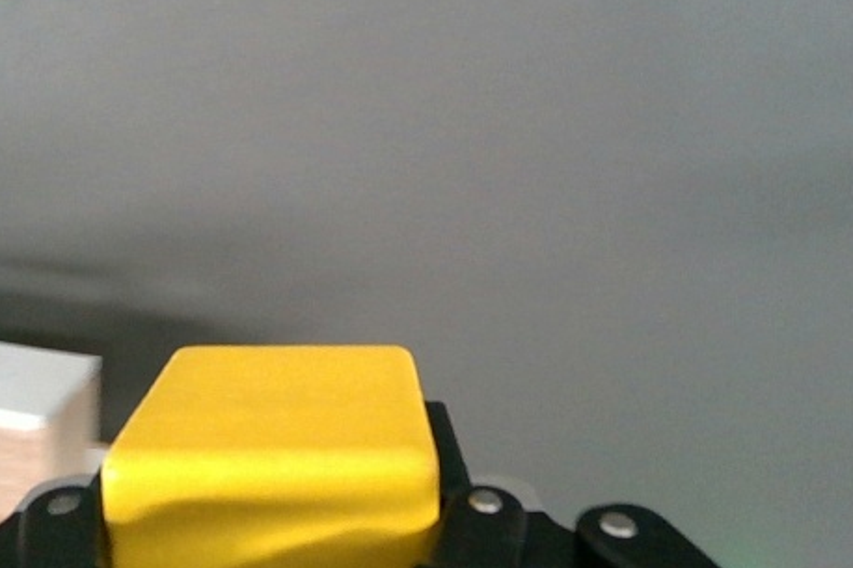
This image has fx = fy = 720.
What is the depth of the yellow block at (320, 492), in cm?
11.0
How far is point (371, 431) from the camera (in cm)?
11.6
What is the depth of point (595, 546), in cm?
10.4
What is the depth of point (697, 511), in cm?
61.2
